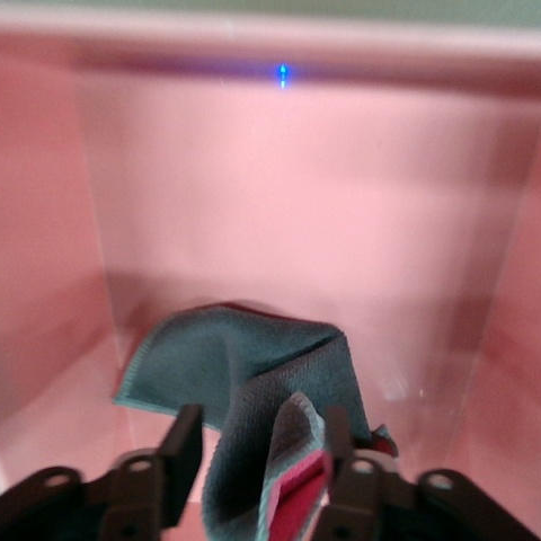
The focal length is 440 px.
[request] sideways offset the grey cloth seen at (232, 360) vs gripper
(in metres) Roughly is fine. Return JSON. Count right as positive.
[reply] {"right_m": -0.02}
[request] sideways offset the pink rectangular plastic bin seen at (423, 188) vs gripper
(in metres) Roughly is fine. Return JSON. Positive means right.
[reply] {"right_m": 0.08}
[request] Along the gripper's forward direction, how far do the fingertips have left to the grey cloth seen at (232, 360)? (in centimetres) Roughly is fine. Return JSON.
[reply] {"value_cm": 8}
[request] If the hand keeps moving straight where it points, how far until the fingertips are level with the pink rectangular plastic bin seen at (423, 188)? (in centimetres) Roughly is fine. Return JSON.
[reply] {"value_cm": 6}
